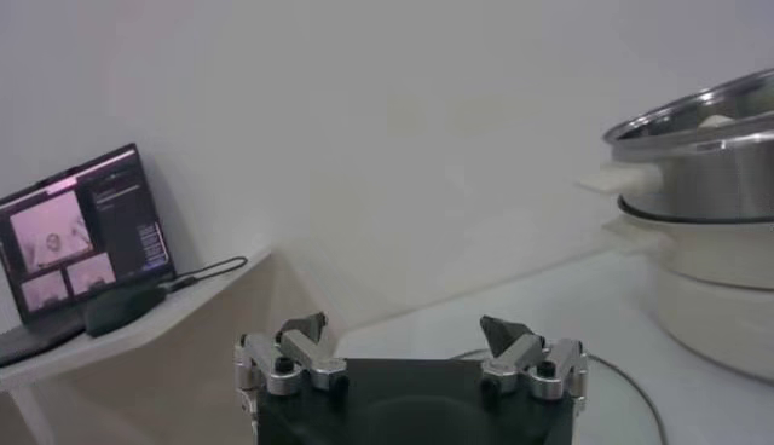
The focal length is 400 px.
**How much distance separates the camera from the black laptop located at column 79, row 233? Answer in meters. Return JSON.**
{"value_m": 0.741}

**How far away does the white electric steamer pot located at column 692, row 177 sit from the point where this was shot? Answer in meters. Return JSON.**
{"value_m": 0.298}

